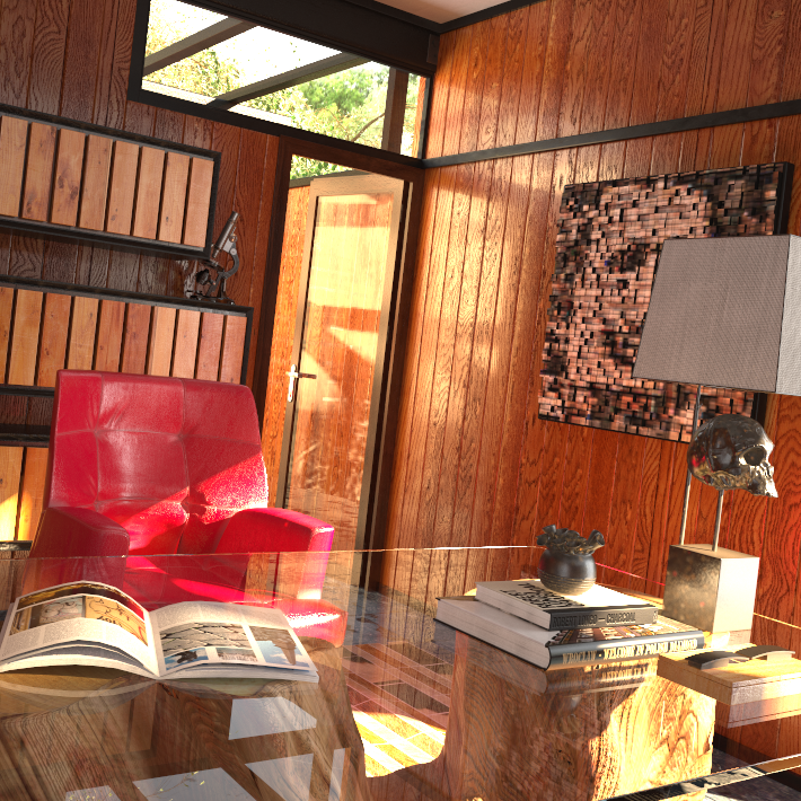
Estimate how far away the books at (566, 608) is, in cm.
174.1
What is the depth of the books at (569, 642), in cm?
172.5
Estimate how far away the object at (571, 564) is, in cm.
175.7
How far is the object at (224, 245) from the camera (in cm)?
375.4
